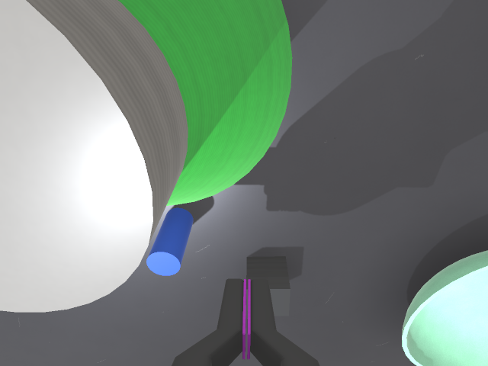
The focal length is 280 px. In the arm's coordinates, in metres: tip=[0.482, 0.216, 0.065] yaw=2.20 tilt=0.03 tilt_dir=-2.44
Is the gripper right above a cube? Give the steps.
Cube: at (276, 279)
Going straight down, the gripper lands at: (248, 223)
Offset right in the image ≈ 0.018 m
Offset up in the image ≈ -0.029 m
Image right, in the arm's axes = (cos(yaw), sin(yaw)) = (cos(2.20), sin(2.20)) = (-0.589, 0.808)
Image up, in the arm's axes = (-sin(yaw), cos(yaw)) = (-0.808, -0.589)
Move = offset right · image right + offset up · image up = 0.018 · (-0.589, 0.808) + (-0.029) · (-0.808, -0.589) = (0.013, 0.032) m
Target = tip + move = (0.482, 0.216) + (0.013, 0.032) = (0.495, 0.248) m
Distance to move = √(0.013² + 0.032²) = 0.035 m
Lined up (within 0.02 m)? 0.035 ≥ 0.02, so no
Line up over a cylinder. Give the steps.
Cylinder: at (171, 242)
Going straight down, the gripper lands at: (248, 223)
Offset right in the image ≈ -0.041 m
Offset up in the image ≈ 0.011 m, ignoring height (the point only appears below the landing spot because of the viewpoint)
Image right, in the arm's axes = (cos(yaw), sin(yaw)) = (cos(2.20), sin(2.20)) = (-0.589, 0.808)
Image up, in the arm's axes = (-sin(yaw), cos(yaw)) = (-0.808, -0.589)
Move = offset right · image right + offset up · image up = -0.041 · (-0.589, 0.808) + 0.011 · (-0.808, -0.589) = (0.015, -0.040) m
Target = tip + move = (0.482, 0.216) + (0.015, -0.040) = (0.497, 0.176) m
Distance to move = √(0.015² + (-0.040)²) = 0.043 m
Already lined up (within 0.02 m)? 0.043 ≥ 0.02, so no
